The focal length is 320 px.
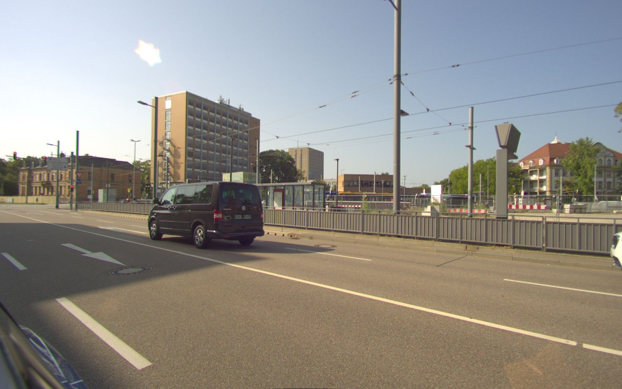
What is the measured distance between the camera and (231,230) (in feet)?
27.9

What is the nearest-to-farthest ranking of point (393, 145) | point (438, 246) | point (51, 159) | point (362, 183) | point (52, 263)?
point (52, 263) → point (438, 246) → point (393, 145) → point (51, 159) → point (362, 183)

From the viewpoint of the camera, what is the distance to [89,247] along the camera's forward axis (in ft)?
31.6

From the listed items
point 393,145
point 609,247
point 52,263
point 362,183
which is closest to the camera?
point 52,263

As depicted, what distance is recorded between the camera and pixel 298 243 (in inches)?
469

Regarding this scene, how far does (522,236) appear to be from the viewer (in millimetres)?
9056

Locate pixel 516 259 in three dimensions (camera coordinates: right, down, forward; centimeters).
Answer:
(561, 171, 862)

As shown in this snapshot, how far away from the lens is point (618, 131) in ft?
158

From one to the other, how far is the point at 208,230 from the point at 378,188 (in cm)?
7075

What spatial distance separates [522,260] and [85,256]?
445 inches

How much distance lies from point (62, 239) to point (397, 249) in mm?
11827

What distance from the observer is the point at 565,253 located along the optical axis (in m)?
8.39

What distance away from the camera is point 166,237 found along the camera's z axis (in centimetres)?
1078

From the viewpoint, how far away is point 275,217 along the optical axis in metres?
9.74

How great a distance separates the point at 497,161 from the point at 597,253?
3298 mm

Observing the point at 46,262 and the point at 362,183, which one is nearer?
the point at 46,262

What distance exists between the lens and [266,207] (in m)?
9.34

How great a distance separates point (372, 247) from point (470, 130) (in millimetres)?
12662

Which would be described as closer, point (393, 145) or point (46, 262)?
point (46, 262)

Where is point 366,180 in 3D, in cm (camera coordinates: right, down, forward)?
(1432, -307, 7688)

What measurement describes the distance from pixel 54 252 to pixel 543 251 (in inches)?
520

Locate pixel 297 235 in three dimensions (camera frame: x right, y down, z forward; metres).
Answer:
(-0.39, 1.77, 14.03)

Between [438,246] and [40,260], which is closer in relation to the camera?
[40,260]
